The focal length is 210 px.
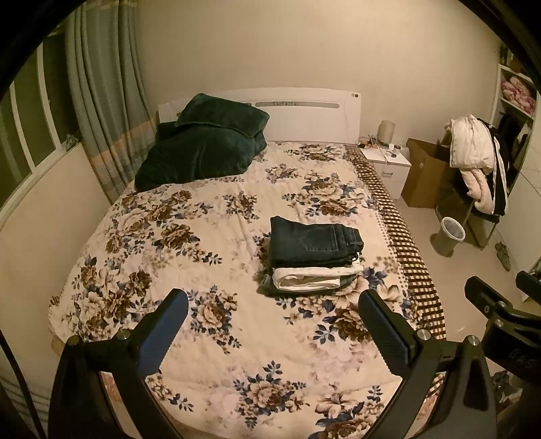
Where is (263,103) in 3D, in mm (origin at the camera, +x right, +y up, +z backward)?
(-54, 1033, -1490)

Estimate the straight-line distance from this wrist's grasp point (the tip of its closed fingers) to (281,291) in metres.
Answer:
0.551

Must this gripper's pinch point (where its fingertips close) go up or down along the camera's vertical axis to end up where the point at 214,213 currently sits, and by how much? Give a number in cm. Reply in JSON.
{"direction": "up", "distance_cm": 10.4}

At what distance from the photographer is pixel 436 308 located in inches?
21.69

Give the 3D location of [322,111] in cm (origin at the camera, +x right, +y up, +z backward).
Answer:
(43.2, 96.4, -148.3)

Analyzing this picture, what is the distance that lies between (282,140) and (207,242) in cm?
118.4

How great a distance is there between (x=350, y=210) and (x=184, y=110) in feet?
4.698

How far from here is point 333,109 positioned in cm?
146.1

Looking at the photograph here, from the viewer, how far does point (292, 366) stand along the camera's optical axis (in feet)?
1.635

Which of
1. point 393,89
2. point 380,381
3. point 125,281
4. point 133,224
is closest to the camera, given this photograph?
point 380,381

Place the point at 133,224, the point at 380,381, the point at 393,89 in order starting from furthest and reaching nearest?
1. the point at 393,89
2. the point at 133,224
3. the point at 380,381

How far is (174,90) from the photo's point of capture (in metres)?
1.409

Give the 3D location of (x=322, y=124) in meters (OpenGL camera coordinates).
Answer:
(0.437, 0.872, -1.540)

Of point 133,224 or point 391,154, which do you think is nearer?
point 133,224

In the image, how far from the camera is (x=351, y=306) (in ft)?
2.038

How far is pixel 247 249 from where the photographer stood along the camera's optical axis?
2.690 feet

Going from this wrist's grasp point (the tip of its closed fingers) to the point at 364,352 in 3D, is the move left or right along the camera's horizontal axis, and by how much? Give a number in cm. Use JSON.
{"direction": "right", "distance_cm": 29.1}

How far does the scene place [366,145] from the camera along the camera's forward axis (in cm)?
159.1

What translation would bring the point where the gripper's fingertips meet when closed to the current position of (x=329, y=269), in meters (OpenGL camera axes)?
(0.185, -0.097, -0.490)

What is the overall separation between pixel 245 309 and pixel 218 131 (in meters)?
1.110

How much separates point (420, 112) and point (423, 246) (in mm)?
1272

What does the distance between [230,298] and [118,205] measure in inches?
40.12

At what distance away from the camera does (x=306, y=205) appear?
1.002 metres

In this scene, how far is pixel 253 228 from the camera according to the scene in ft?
2.971

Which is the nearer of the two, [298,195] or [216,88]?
[298,195]

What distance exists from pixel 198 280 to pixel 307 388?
1.741 feet

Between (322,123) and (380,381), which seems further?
(322,123)
